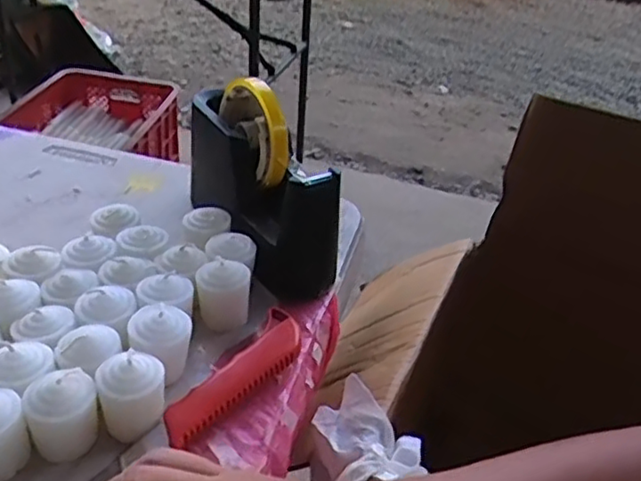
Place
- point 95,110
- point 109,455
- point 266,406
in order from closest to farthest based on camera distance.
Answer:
point 109,455 < point 266,406 < point 95,110

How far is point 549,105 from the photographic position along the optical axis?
2.002 feet

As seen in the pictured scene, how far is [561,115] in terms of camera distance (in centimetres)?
61.8

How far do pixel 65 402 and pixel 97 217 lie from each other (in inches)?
7.26

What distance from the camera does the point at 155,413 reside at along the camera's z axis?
0.403 metres

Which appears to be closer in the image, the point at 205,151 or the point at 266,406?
the point at 266,406

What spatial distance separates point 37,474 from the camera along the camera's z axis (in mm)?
377

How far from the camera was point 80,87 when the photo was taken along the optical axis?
81.62 inches

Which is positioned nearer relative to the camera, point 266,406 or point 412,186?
point 266,406

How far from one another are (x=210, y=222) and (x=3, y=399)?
0.202 m

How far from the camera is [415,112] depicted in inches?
114.59

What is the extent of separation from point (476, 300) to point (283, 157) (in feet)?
1.234

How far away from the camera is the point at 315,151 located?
8.085 ft

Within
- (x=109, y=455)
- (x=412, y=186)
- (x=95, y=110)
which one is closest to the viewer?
(x=109, y=455)

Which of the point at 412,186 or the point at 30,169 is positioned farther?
the point at 412,186

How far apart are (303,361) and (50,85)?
6.068 feet

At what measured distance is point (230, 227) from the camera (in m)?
0.536

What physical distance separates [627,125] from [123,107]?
1.796 m

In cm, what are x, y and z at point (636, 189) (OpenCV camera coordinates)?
(33.1, -5.4, 67.0)

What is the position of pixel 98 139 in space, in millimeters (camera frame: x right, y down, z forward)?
(-657, -300, 1977)

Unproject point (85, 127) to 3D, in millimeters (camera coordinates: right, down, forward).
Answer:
(-704, -339, 2009)

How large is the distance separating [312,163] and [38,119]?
36.75 inches

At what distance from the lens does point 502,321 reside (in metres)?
0.790
